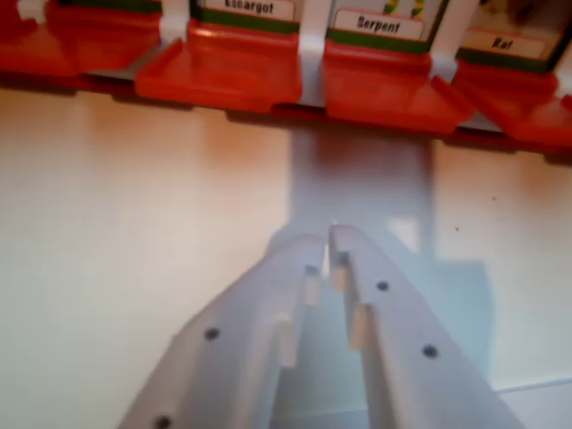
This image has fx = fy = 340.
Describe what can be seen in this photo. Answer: A grey gripper with its tips close together is over a pale surface. Along the top is a row of red plastic holders with labelled picture cards, including Escargot, Serpent and Rat. The cards are cut off by the top of the photo.
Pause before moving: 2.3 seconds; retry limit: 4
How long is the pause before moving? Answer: 2.3 seconds
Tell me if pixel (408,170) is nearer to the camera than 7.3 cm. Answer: no
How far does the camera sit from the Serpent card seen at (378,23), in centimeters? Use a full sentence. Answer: The camera sees the Serpent card seen at (378,23) at a depth of 7.9 cm.
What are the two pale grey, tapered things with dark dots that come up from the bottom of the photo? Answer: They are the fingers of a gripper.
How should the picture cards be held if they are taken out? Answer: Gently, by the edges
